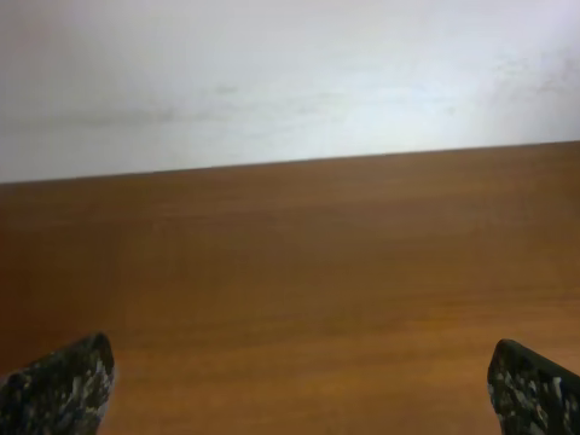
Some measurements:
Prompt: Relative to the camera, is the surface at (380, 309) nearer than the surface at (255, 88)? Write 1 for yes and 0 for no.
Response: 1

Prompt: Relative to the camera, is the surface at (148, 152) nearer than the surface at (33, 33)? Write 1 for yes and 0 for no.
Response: 0

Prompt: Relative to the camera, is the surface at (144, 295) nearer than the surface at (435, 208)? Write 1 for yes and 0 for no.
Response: 1

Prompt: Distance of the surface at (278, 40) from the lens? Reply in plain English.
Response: The distance from the camera to the surface at (278, 40) is 679 mm.

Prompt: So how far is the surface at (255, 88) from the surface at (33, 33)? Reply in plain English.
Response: The real-world distance between the surface at (255, 88) and the surface at (33, 33) is approximately 363 mm.

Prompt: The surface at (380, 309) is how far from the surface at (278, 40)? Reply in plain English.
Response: A straight line from the surface at (278, 40) to the surface at (380, 309) would be 480 mm long.

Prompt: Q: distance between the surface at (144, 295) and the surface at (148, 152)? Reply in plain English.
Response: distance from the surface at (144, 295) to the surface at (148, 152) is roughly 329 mm

